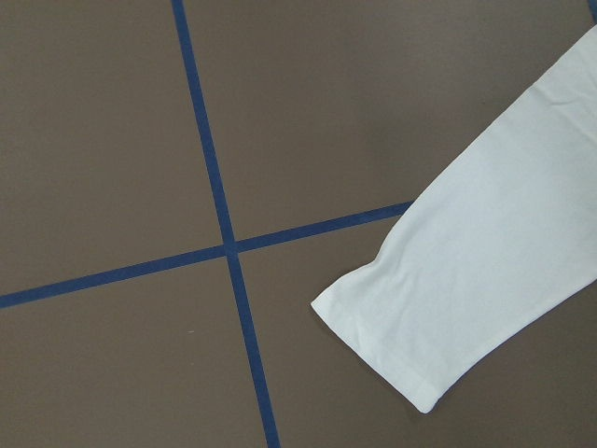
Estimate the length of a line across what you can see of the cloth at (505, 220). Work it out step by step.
Physical size ≈ 15.9 cm
Opposite edges: (450, 164), (574, 291)
Size in the image = √((574 − 450)² + (291 − 164)²) = 177 px
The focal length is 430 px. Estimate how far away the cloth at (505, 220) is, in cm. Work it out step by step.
Depth = focal length × physical size ÷ size in the image = 430 × 15.9 ÷ 177 = 38.6 cm
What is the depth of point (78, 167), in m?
0.365
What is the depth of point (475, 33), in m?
0.412
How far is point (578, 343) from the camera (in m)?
0.383
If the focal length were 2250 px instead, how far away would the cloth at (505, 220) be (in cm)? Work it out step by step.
Depth = focal length × physical size ÷ size in the image = 2250 × 15.9 ÷ 177 = 202.1 cm
